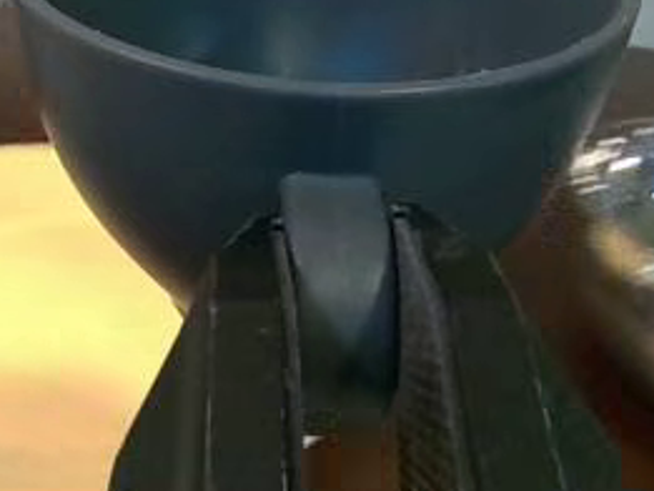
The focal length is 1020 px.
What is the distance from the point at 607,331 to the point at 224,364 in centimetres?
31.1

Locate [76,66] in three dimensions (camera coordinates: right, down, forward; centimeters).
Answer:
(-3.1, -2.2, 12.1)

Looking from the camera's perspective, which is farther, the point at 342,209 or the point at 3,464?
the point at 3,464

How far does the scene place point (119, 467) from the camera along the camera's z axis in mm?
74

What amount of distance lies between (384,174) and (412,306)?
30 millimetres

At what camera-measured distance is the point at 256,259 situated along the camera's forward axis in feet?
0.313

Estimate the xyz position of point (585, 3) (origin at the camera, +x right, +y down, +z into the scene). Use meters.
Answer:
(0.041, -0.038, 0.162)

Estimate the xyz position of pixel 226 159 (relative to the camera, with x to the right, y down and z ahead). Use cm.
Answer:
(-1.2, -1.0, 11.8)

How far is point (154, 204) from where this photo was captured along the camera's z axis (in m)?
0.131

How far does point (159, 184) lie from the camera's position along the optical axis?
0.416ft

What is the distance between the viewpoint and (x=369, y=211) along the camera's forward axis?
4.19 inches

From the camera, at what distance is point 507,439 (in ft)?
0.246

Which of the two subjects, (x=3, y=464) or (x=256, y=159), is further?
(x=3, y=464)

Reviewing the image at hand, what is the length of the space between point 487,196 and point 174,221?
1.58 inches

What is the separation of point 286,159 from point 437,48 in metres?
0.089

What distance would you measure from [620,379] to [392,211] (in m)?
0.294

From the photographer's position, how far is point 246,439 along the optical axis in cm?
7.2

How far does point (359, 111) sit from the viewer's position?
0.368 feet

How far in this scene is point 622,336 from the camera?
36.4cm

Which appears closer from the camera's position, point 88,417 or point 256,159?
point 256,159
